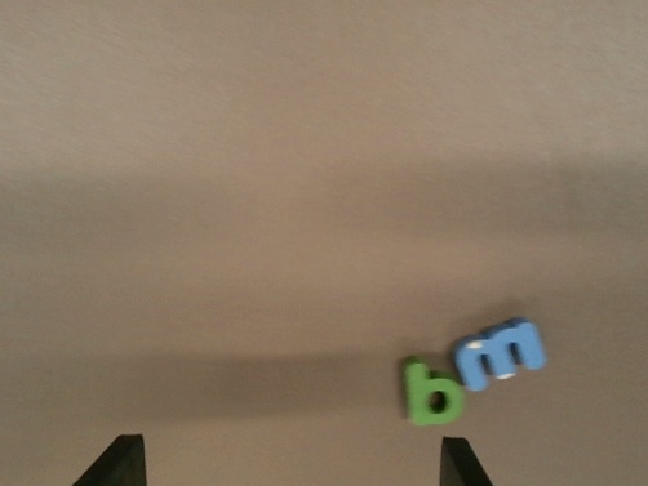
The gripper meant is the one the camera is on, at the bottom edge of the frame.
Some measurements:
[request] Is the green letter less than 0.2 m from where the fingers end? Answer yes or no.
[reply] yes
